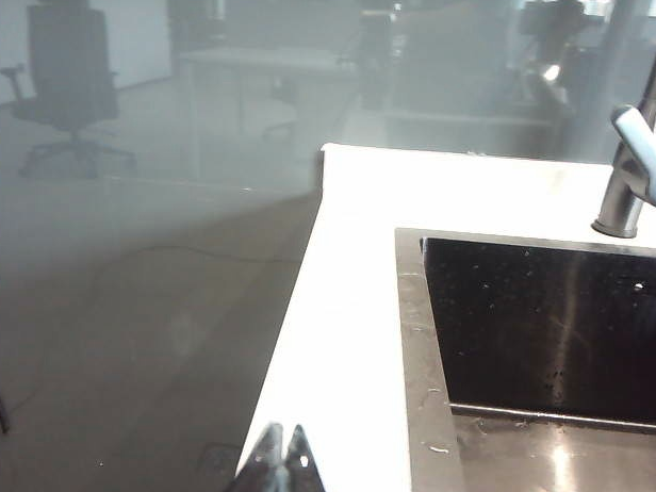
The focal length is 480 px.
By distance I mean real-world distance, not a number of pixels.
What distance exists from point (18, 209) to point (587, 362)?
737mm

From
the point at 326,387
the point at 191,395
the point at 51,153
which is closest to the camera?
the point at 326,387

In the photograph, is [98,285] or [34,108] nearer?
[34,108]

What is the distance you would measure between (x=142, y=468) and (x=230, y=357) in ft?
1.006

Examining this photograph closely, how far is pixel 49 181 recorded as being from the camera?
65.0 centimetres

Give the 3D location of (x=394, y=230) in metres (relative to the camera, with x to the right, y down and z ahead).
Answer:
(0.068, -0.016, 0.492)

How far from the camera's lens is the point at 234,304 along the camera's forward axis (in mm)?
705

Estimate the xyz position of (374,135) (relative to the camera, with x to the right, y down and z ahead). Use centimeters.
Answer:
(5.7, -13.5, 59.0)

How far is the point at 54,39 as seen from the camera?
575 mm

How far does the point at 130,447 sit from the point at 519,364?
674 mm

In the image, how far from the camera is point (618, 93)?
0.545 meters

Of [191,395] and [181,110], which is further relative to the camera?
[191,395]

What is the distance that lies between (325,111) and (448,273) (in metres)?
0.248

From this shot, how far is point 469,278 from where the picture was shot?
0.485 metres

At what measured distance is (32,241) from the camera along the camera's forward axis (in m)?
0.691

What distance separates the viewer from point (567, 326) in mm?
496

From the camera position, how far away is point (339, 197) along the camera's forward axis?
1.971ft

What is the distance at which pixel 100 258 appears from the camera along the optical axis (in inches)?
27.27

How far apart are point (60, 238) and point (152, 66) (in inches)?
11.11

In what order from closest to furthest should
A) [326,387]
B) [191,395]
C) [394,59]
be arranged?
[326,387], [394,59], [191,395]

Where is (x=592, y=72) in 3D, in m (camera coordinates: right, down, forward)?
(0.295, -0.193, 0.538)

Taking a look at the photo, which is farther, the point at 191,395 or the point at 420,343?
the point at 191,395

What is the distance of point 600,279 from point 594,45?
258 millimetres
